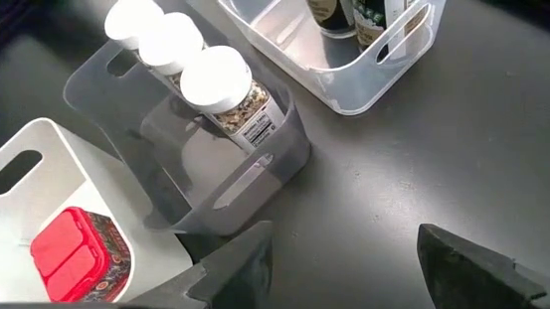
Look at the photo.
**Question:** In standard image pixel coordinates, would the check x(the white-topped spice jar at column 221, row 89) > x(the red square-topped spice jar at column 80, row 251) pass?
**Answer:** yes

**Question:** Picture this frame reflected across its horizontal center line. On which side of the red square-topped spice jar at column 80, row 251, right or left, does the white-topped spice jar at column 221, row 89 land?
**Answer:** right

